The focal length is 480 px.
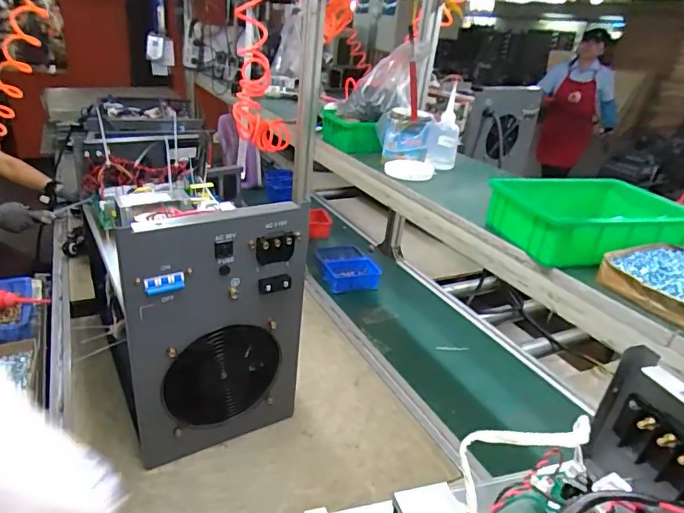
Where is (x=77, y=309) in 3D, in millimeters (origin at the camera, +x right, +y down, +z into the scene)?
(-673, 134, 1159)

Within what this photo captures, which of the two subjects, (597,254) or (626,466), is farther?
(597,254)

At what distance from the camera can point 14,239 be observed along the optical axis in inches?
67.34

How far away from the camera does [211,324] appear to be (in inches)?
28.00

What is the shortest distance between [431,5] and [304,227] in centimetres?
81.6

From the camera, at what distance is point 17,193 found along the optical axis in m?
1.698

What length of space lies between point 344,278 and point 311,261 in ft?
0.622

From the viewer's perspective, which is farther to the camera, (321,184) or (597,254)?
(321,184)

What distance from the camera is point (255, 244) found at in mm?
686

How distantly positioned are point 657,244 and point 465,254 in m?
0.929

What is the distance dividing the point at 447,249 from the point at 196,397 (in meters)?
1.099

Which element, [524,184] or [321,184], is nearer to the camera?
[524,184]

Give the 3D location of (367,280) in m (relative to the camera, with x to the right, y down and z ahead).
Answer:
(0.070, 0.070, 1.376)

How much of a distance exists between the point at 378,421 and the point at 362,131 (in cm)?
64.9

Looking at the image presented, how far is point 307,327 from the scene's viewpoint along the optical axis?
1.179 meters

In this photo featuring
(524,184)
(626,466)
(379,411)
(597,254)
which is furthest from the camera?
(379,411)

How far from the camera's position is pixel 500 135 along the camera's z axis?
1.614m

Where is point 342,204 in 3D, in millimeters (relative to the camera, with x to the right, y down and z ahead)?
(-1, -230, 2113)

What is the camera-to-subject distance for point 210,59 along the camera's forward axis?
2526 mm

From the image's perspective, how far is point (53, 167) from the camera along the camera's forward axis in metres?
2.433

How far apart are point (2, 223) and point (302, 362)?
115.1 centimetres

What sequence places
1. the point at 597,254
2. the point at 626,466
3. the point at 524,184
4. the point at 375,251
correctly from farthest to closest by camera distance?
1. the point at 375,251
2. the point at 524,184
3. the point at 597,254
4. the point at 626,466

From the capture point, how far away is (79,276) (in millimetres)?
1417
